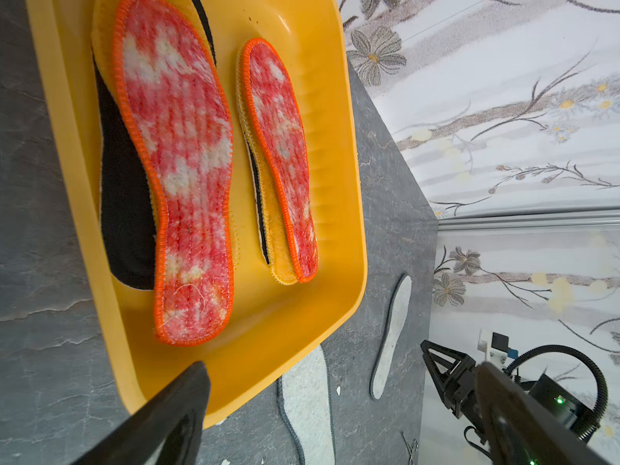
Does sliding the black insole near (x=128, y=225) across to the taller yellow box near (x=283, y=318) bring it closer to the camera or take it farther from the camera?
farther

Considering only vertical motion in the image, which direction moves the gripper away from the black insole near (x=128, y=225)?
down

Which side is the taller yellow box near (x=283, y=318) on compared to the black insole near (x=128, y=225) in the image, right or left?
right

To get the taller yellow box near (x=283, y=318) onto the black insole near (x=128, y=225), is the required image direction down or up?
up

